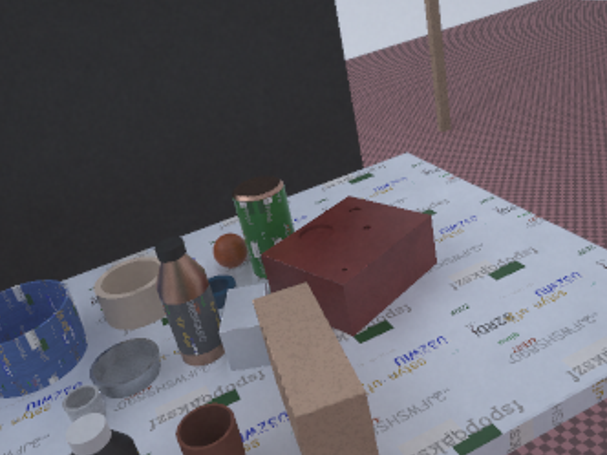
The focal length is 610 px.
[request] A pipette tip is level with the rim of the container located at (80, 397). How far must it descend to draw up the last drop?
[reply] Roughly 0.026 m
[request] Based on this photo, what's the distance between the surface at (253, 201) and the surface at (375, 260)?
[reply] Roughly 0.171 m
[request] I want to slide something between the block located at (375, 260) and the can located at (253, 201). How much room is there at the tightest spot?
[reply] Roughly 0.019 m
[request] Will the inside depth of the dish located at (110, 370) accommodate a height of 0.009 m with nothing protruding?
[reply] Yes
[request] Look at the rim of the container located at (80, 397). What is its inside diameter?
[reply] Roughly 0.030 m
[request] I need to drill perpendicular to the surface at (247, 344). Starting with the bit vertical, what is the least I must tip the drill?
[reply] Roughly 90 deg
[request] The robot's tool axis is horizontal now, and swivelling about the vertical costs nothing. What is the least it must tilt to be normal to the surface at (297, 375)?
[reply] Roughly 90 deg
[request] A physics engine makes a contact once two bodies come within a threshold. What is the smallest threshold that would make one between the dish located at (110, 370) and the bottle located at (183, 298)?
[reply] Roughly 0.020 m
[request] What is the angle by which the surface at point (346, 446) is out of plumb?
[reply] Roughly 0 deg
